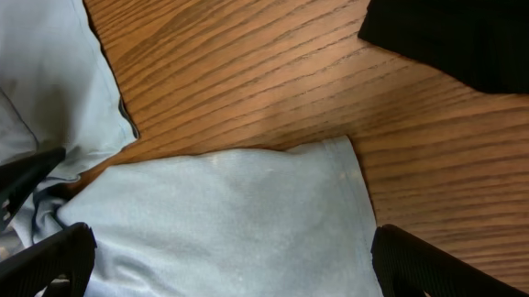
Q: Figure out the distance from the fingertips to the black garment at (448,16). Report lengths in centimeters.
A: Straight-line range from the fingertips to the black garment at (448,16): 15.7 cm.
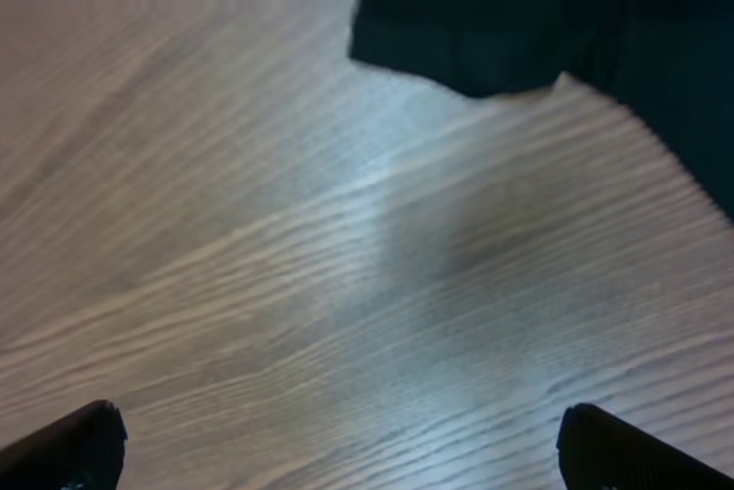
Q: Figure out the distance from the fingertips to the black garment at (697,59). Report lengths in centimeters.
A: Straight-line range from the fingertips to the black garment at (697,59): 25.4 cm.
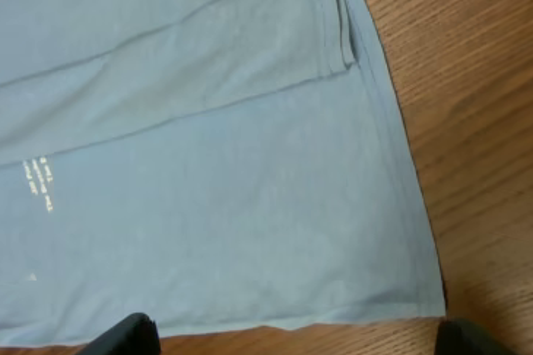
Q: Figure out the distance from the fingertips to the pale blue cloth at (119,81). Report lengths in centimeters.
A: Straight-line range from the fingertips to the pale blue cloth at (119,81): 26.3 cm.
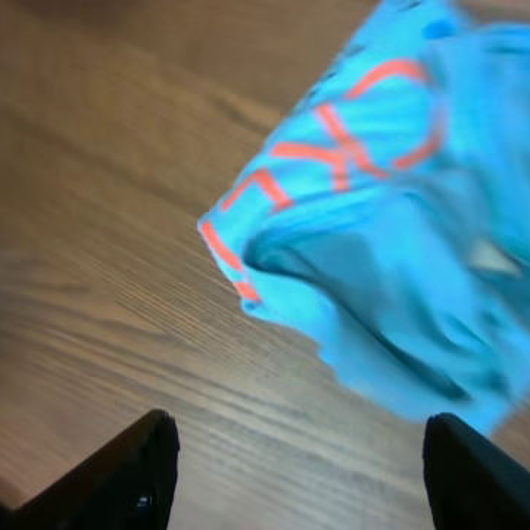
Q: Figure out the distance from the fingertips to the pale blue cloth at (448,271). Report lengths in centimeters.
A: Straight-line range from the fingertips to the pale blue cloth at (448,271): 18.3 cm.
